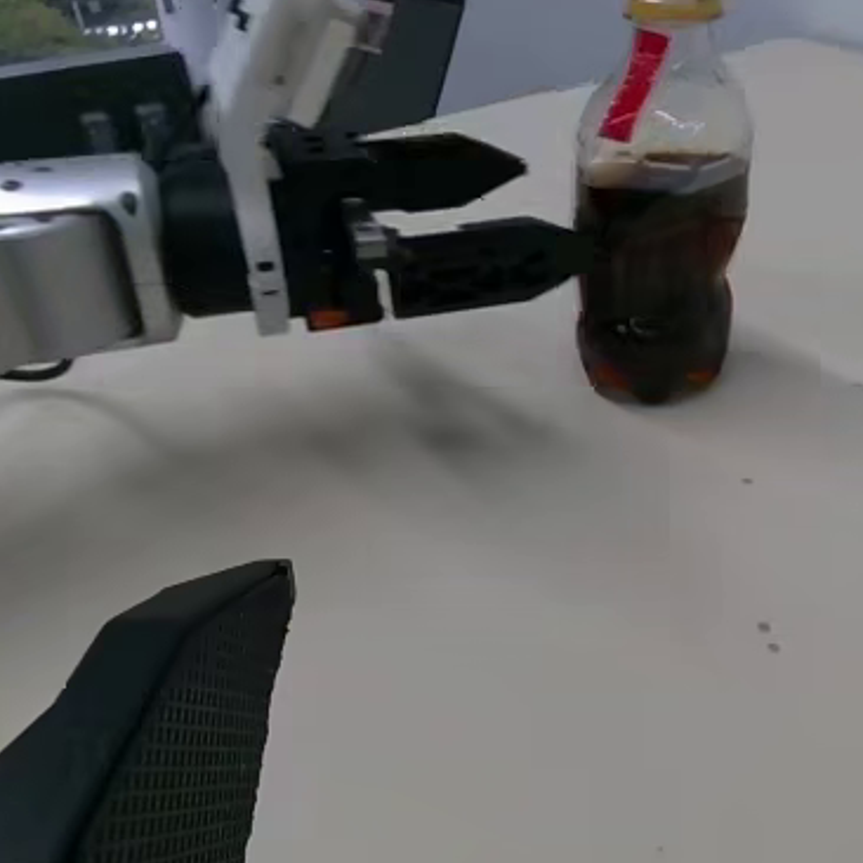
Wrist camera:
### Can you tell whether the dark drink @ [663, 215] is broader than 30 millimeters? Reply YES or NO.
YES

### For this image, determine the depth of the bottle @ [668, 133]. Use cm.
around 30.8 centimeters

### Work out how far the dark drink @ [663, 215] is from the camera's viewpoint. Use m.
around 0.316 meters

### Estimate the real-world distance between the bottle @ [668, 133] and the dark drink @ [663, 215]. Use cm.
around 2.6 centimeters

